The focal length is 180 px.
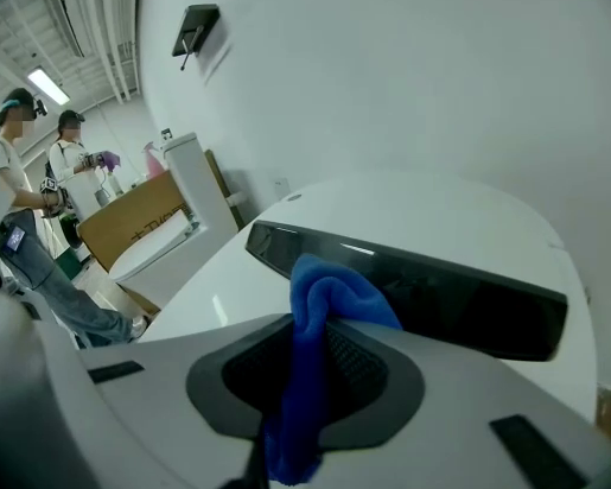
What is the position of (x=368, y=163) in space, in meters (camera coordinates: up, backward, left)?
(0.152, -0.305, -0.119)

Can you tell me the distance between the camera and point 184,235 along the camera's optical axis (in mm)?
605

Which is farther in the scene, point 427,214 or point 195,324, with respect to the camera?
point 195,324

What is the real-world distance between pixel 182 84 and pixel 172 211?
2.408 ft

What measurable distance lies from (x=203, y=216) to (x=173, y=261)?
0.676 feet

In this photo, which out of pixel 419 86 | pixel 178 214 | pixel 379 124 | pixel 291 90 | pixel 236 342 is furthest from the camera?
pixel 178 214

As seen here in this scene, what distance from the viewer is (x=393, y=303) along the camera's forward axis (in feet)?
0.34

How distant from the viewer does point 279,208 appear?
0.789 ft

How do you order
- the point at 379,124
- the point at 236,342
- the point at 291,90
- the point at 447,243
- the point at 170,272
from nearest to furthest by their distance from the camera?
the point at 236,342 < the point at 447,243 < the point at 379,124 < the point at 291,90 < the point at 170,272

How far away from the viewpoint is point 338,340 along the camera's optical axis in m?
0.08

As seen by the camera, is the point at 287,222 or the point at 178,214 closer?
the point at 287,222

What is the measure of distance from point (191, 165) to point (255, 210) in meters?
0.37

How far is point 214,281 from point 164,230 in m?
0.73

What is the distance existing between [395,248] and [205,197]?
0.68 m

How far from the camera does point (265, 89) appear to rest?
35.8 centimetres

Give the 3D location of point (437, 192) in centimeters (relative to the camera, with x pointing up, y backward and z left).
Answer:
(5.7, -17.2, -15.1)

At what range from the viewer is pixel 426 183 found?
0.20m

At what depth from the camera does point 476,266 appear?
0.09 metres

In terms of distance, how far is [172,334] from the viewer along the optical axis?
16.7 cm

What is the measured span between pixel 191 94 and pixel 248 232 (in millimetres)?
988

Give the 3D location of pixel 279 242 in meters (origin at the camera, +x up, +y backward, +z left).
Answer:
(0.002, -0.182, 0.027)

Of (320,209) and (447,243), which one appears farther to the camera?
(320,209)

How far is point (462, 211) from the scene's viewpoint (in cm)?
13.3
